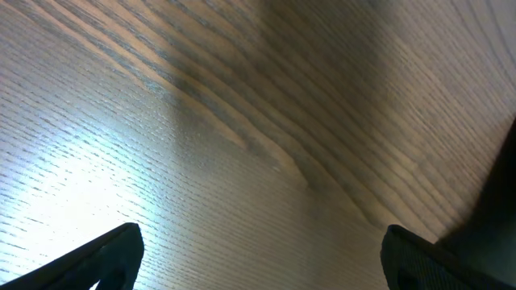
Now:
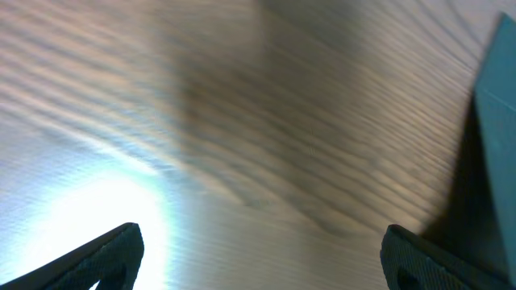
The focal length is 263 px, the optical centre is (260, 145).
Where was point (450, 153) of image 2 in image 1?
[484, 170]
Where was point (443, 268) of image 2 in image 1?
on the gripper
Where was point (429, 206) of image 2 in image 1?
[455, 215]
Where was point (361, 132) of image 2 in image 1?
[419, 137]
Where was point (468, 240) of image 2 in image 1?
[478, 250]
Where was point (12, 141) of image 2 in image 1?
[115, 86]
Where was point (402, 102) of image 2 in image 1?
[458, 117]
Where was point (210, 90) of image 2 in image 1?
[303, 72]
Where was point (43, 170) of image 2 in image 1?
[138, 120]
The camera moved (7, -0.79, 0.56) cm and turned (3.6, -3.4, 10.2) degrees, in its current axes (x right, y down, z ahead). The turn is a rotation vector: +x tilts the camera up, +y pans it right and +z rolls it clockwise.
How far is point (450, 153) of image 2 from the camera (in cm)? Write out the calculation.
Match in image 1: (484, 170)
Lens distortion: small
With the camera's turn undone = (484, 170) rotated by (-3.6, 3.4, -10.2) degrees = (516, 145)
Disparity in x = 516 - 450 = 66 px
Pixels from centre = 516 - 260 = 256 px
Depth = (focal length · move right - pixels from centre · move ahead) / disparity = (263 · 7 - 256 · 0.56) / 66 = (1841 - 143.36) / 66 = 1697.64 / 66 = 25.7 cm
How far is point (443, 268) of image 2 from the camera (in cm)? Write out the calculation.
Match in image 1: it moves with the camera, so can't triangulate
Depth ≈ 6.4 cm
